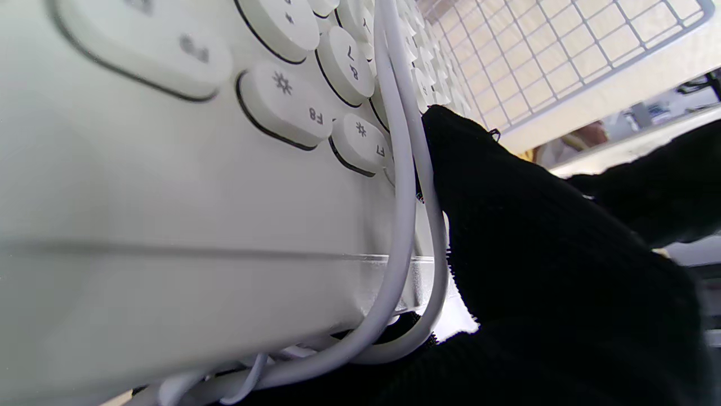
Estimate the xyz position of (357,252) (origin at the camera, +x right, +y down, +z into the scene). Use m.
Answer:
(0.002, 0.013, 0.082)

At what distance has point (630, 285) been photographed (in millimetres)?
52

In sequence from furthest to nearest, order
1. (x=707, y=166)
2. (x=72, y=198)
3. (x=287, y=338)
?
(x=707, y=166)
(x=287, y=338)
(x=72, y=198)

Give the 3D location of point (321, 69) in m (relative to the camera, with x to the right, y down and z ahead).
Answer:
(-0.008, -0.040, 0.092)

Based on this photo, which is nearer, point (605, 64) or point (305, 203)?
point (305, 203)

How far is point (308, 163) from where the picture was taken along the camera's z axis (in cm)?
7.7

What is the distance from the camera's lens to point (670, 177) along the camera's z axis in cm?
24.0

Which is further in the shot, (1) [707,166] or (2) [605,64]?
(2) [605,64]

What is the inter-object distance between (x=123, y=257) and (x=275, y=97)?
42 mm

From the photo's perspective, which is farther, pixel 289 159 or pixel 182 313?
pixel 289 159

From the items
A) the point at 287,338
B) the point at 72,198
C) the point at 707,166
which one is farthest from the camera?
the point at 707,166

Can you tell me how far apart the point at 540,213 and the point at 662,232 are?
27.1 centimetres

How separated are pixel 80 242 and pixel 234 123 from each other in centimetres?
3.3

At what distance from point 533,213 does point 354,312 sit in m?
0.05

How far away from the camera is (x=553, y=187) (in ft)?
0.20

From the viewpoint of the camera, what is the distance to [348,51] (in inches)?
3.90

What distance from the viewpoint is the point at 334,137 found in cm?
8.6

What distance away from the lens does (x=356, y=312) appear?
0.250ft

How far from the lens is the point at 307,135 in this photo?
74 mm

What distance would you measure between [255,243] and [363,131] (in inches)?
1.97

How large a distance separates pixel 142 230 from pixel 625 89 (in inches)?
34.52

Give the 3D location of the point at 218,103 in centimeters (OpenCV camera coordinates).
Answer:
(-2.6, -2.0, 6.2)

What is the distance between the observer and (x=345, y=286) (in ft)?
0.25
